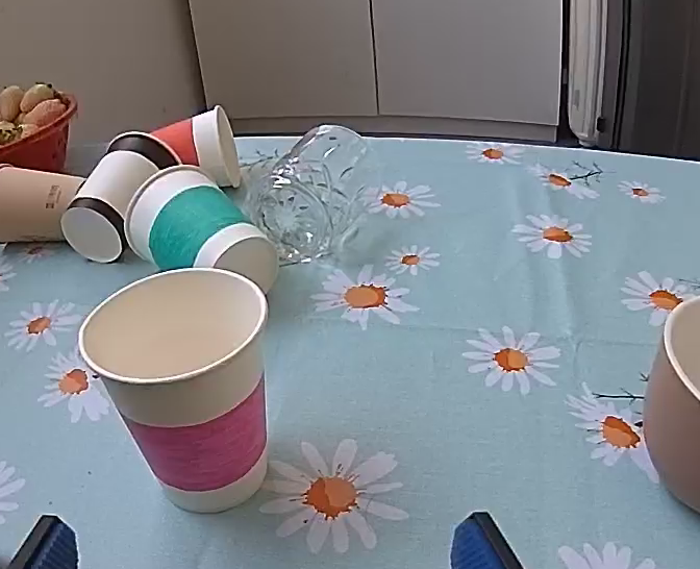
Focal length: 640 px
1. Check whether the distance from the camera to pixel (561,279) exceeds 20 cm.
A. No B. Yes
B
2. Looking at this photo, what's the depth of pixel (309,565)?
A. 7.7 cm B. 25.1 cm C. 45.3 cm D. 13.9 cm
B
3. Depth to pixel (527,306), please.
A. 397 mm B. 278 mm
A
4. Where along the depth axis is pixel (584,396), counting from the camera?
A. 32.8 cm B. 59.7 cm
A
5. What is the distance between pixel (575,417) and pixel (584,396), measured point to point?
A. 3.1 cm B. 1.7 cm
B
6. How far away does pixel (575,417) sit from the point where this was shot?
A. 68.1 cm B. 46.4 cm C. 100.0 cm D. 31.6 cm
D
